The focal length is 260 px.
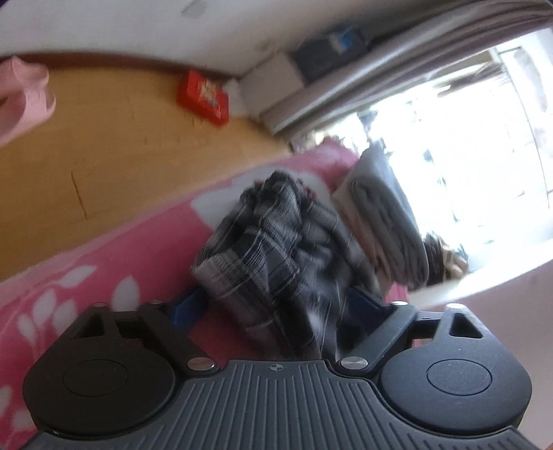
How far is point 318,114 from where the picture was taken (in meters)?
1.337

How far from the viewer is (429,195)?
7.841 feet

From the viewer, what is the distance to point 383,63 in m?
1.041

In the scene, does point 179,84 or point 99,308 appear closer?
point 99,308

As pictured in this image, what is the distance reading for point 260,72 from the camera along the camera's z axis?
3.799 feet

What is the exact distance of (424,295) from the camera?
175.5 cm

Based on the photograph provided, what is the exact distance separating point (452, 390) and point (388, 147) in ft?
6.916

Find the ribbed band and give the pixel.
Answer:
(227, 273)

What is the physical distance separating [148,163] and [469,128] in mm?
2770

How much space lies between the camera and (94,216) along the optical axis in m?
0.497

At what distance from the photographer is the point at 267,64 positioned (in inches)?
44.37

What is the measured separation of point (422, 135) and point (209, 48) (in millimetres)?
2208

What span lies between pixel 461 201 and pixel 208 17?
9.175 ft

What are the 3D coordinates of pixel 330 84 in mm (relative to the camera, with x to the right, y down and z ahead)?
(259, -698, 1103)

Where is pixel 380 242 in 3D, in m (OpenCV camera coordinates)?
(0.163, 0.024, 0.386)

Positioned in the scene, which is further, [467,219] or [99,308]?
[467,219]

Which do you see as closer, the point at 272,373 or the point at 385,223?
the point at 272,373

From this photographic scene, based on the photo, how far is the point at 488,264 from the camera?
5.133ft
